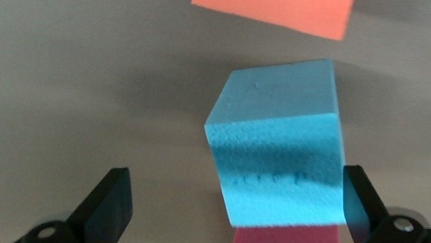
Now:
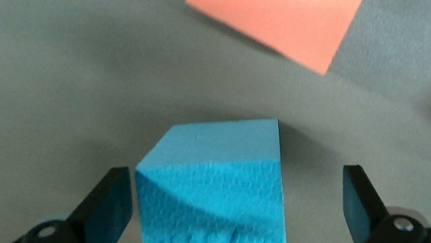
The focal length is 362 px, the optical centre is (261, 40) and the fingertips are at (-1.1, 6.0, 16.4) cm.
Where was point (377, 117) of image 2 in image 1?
[418, 44]
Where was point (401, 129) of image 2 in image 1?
out of view
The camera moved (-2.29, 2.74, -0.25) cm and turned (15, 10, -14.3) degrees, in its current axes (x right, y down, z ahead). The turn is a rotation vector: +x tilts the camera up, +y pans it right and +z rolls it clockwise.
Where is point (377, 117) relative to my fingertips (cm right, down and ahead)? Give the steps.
Same point in image 1: (418, 44)
Lens distortion: small
Without the rotation = (418, 44) rotated by (-15, -10, 14.3) degrees = (336, 169)
Disparity in y = 169 - 117 = 52 px
Pixels from centre = 169 - 40 = 129 px
Depth = (focal length * move down - pixels from centre * move ahead) / disparity = (362 * 2.74 - 129 * (-0.25)) / 52 = (991.88 - (-32.25)) / 52 = 1024.13 / 52 = 19.7 cm
Right of the camera = (x - centre x) * depth / focal length = (377 - 261) * 19.7 / 362 = 6.3 cm
Down from the camera = (y - centre y) * depth / focal length = (117 - 40) * 19.7 / 362 = 4.2 cm
From the fingertips = (right, down, depth) - fingertips = (6.3, 4.2, 19.7) - (-1.1, 6.0, 16.4) = (7.4, -1.8, 3.3) cm
If I closed now, would that point be between the fingertips? no
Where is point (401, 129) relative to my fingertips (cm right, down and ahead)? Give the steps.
Same point in image 1: out of view, so can't triangulate
Estimated depth ~ 19.9 cm
Right of the camera = (x - centre x) * depth / focal length = (401 - 261) * 19.9 / 362 = 7.7 cm
Down from the camera = (y - centre y) * depth / focal length = (129 - 40) * 19.9 / 362 = 4.9 cm
From the fingertips = (right, down, depth) - fingertips = (7.7, 4.9, 19.9) - (-1.1, 6.0, 16.4) = (8.8, -1.1, 3.5) cm
If I closed now, would that point be between the fingertips? no
